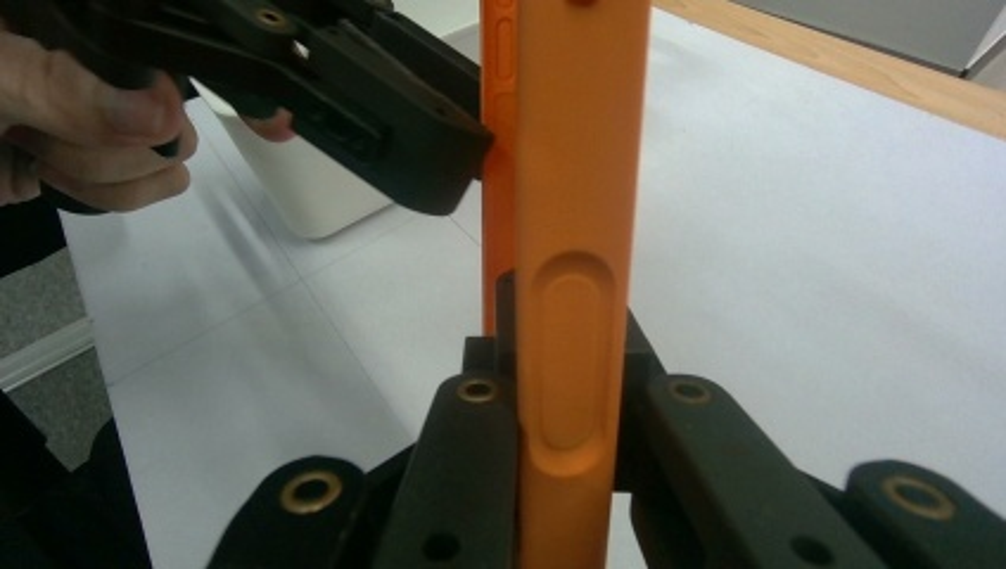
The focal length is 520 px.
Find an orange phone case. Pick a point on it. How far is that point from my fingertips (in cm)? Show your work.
Where the fingertips would meet: at (542, 323), depth ≈ 11.2 cm
Orange phone case: at (582, 39), depth ≈ 5.1 cm
Forward = object depth − fingertip depth = 5.1 − 11.2 = -6.1 cm
Right of the fingertips ≈ -0.1 cm
Down from the fingertips ≈ -3.3 cm
Straight-line distance = √(forward² + right² + down²) = √((-6.1)² + (-0.1)² + (-3.3)²) = 6.9 cm
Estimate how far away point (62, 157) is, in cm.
14.1
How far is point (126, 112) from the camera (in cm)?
10.7
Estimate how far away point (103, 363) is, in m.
0.264
